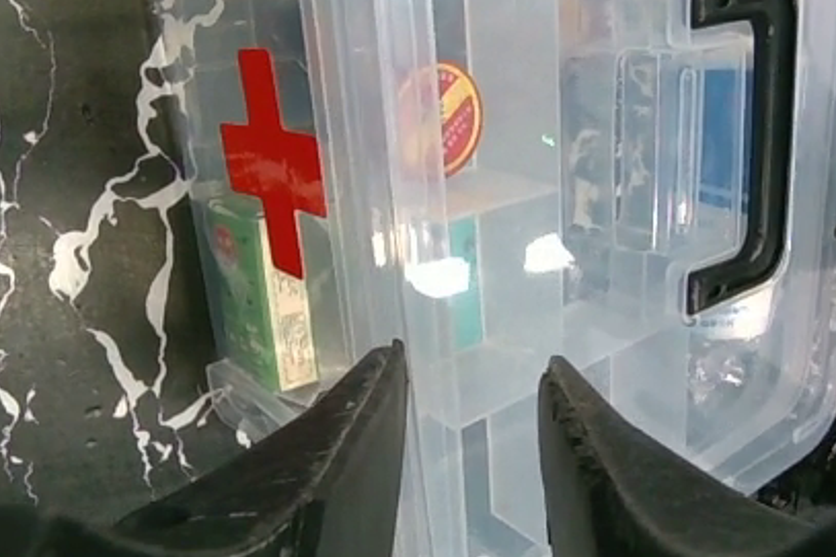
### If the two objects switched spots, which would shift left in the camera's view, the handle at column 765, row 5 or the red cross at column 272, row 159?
The handle

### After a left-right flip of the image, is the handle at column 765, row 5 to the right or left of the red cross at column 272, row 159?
Left

